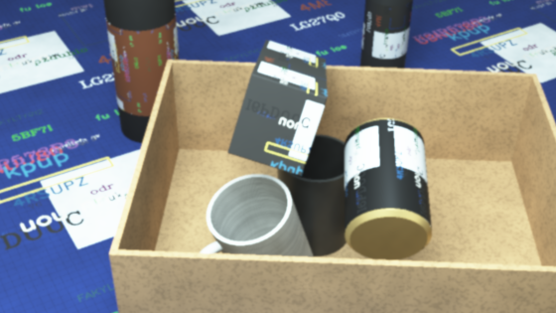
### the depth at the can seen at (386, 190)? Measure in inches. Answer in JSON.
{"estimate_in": 26.5}

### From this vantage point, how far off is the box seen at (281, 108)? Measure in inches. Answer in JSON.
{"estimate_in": 26.4}

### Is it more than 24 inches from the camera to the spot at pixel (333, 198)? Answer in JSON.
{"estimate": true}

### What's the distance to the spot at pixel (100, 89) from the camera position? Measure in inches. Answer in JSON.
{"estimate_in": 41.5}

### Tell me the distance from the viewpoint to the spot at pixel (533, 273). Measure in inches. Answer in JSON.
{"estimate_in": 25.1}

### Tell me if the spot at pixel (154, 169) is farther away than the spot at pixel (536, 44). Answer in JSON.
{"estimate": false}

